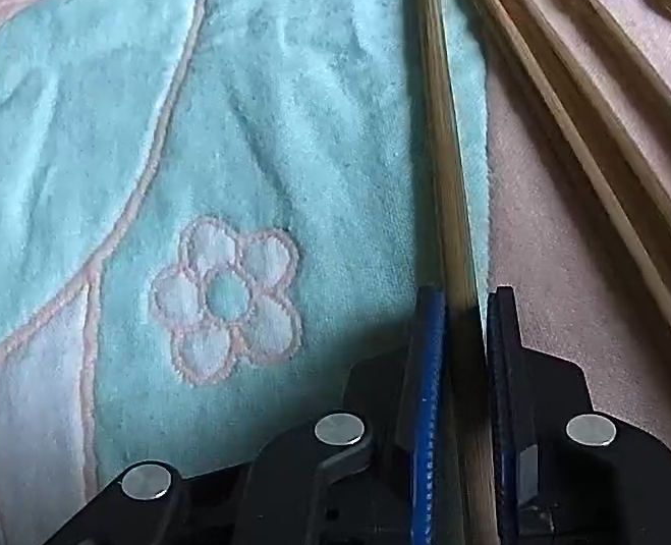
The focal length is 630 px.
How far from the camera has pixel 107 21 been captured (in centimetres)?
19.1

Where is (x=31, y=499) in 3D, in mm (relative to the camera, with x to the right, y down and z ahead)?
(-70, 53, 123)

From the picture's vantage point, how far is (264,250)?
14.8cm

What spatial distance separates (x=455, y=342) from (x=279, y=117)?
0.077 m

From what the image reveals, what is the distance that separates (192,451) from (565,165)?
0.370 feet

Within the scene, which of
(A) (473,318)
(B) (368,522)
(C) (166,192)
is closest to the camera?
(B) (368,522)

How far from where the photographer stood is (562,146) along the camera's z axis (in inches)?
5.95

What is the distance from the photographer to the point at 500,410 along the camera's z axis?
0.294ft

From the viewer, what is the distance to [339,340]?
136 mm

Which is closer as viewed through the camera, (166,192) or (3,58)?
(166,192)

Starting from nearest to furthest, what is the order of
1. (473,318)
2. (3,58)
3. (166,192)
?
(473,318) < (166,192) < (3,58)

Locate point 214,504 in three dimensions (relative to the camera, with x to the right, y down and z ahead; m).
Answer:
(-0.018, 0.032, 0.082)

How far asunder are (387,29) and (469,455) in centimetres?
12.5

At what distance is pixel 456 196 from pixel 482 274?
20mm

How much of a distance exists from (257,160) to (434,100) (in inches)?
1.95

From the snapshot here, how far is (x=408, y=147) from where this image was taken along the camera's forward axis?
157 mm

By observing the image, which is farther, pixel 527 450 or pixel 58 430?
pixel 58 430

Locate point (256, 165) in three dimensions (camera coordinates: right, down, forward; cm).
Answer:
(-2.1, -2.7, 15.8)

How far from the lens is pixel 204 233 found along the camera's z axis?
5.96 inches

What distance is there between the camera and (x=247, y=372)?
5.31 inches

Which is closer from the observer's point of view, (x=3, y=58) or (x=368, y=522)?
(x=368, y=522)

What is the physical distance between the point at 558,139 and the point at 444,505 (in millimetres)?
96

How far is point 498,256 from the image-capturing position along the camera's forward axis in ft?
0.463
